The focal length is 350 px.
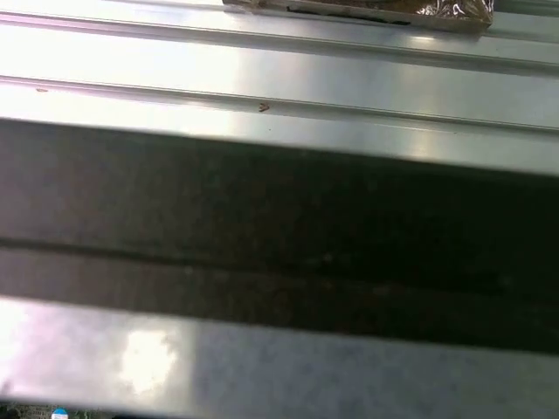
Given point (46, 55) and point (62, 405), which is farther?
point (46, 55)

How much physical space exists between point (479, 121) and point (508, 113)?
0.060ft

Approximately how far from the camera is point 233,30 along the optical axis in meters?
0.206

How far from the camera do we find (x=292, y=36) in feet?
0.677

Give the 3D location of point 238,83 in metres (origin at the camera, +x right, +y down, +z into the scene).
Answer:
(-0.023, -0.077, 0.204)

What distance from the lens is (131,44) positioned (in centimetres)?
20.5

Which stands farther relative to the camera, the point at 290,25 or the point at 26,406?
the point at 290,25

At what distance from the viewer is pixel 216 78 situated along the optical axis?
0.669 ft

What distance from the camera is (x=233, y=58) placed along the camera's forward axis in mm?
205

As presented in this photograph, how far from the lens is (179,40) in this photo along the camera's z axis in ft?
0.679

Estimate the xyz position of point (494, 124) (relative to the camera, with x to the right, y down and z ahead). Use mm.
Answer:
(127, -52, 201)

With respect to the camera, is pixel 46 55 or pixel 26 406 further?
pixel 46 55

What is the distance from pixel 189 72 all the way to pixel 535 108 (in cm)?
20.5

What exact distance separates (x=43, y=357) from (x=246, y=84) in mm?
179

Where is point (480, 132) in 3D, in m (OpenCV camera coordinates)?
(0.120, -0.048, 0.203)

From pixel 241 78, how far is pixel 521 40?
170 millimetres

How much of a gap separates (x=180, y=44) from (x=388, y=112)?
5.11 inches

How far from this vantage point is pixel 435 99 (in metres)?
0.203

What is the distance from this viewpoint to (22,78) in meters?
0.205

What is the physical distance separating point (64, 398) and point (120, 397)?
27 mm

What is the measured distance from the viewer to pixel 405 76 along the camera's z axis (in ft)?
0.671
